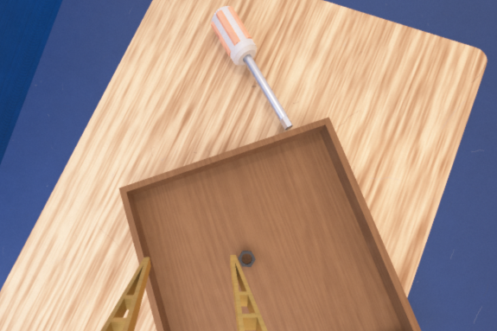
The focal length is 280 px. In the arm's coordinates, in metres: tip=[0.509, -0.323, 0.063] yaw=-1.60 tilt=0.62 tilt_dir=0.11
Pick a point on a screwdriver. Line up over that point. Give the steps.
Screwdriver: pixel (245, 54)
Where the gripper would land if it went straight down: (211, 250)
Offset right in the image ≈ 0.036 m
Offset up in the image ≈ 0.175 m
Image right, in the arm's axes = (cos(yaw), sin(yaw)) = (cos(-1.60), sin(-1.60)) = (-0.029, -1.000)
Image up, in the arm's axes = (-sin(yaw), cos(yaw)) = (1.000, -0.029)
Move = offset right · image right + offset up · image up = 0.036 · (-0.029, -1.000) + 0.175 · (1.000, -0.029) = (0.174, -0.041) m
Goal = tip + move = (0.509, -0.323) + (0.174, -0.041) = (0.683, -0.364) m
Length of the move = √(0.174² + (-0.041)²) = 0.179 m
Already lined up (within 0.02 m)? 0.179 ≥ 0.02, so no
